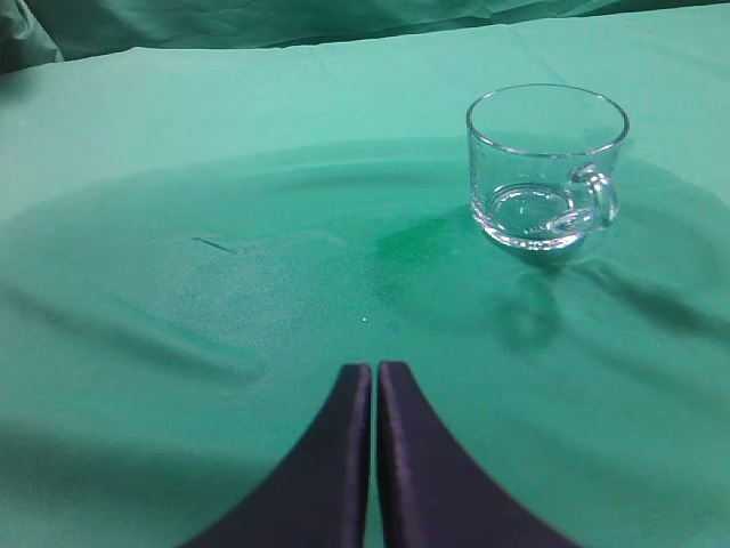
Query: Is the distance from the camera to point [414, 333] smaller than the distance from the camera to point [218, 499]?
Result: No
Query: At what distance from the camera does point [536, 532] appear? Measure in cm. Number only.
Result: 6.4
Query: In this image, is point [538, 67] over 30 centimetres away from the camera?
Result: Yes
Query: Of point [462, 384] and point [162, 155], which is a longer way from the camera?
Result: point [162, 155]
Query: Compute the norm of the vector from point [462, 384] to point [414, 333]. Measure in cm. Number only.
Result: 4.0
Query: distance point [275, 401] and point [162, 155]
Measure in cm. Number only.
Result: 27.4
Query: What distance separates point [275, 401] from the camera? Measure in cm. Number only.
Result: 27.4
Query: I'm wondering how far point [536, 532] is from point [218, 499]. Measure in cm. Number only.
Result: 20.4
